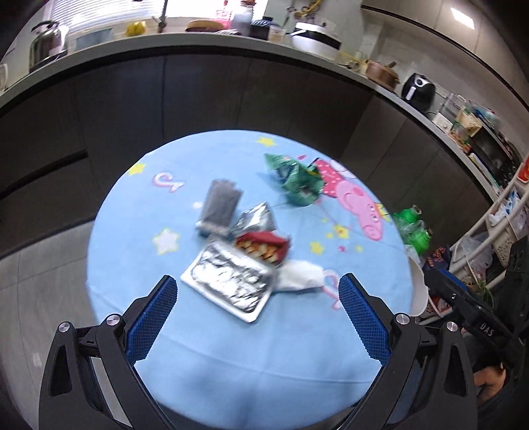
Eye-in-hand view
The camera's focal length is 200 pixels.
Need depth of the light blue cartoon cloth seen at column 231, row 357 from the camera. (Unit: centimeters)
Somewhere near 17.6 centimeters.
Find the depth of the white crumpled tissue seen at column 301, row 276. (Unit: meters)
Roughly 0.237 meters from the viewpoint.
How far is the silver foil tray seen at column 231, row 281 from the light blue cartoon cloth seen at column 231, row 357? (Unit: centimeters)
Close to 8.5 centimeters.
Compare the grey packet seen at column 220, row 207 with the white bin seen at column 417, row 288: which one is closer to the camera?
the grey packet
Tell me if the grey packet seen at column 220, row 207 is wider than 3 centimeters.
yep
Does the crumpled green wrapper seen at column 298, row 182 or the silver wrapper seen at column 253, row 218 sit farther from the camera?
The crumpled green wrapper sits farther back.
